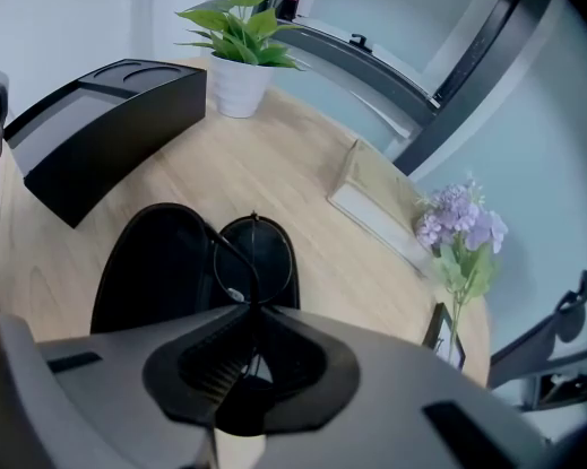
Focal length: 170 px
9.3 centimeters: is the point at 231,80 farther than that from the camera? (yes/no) Yes
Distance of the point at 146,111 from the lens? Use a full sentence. In this image, the depth of the point at 146,111 is roughly 11.5 centimeters.
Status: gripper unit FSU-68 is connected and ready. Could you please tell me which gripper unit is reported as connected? The connected gripper unit is FSU-68.
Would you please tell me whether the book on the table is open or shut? The book is shut.
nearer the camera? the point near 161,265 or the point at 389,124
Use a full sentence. Of the point near 161,265 and the point at 389,124, the one in front from the camera's view is the point near 161,265.
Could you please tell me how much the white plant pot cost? Sorry, the photo can't show that.
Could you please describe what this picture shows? A gripper reaches over a light wooden table holding a black open case-like object, a black box-shaped organiser, a book, a potted green plant and some purple flowers, beside a window.
